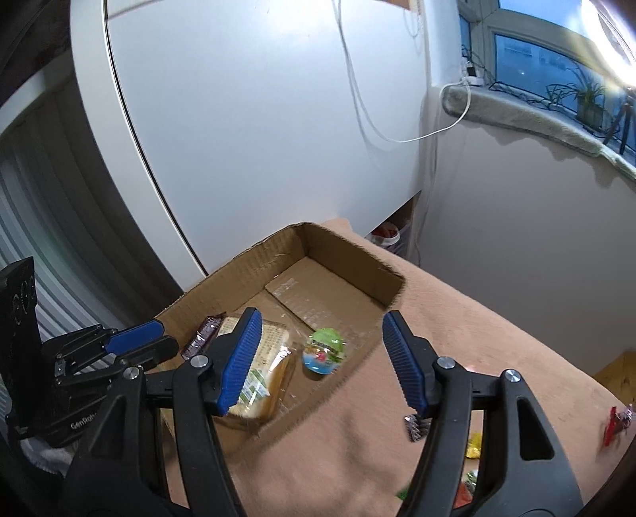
closer one (the open cardboard box at (349, 255), the green-and-blue egg candy at (324, 350)) ... The green-and-blue egg candy
the wrapped pale cake block at (262, 370) or the purple bar at (202, 334) nearer camera ... The wrapped pale cake block
the spot at pixel (247, 48) z distance from camera ... 203 mm
